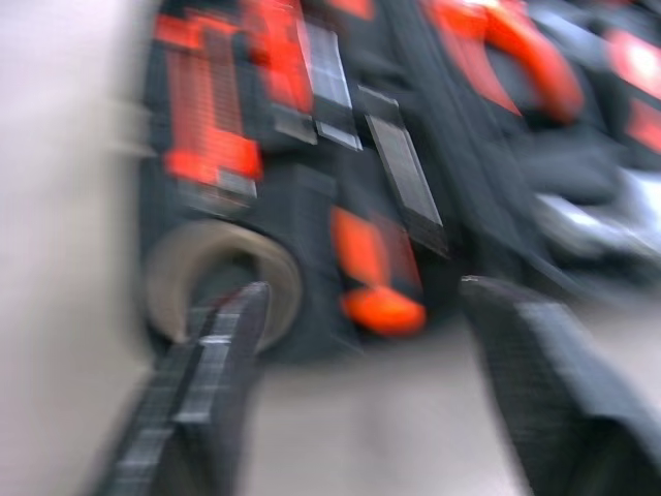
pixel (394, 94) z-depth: 18.5 cm
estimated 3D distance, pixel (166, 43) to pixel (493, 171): 18.1 cm
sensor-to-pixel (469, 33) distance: 20.4 cm
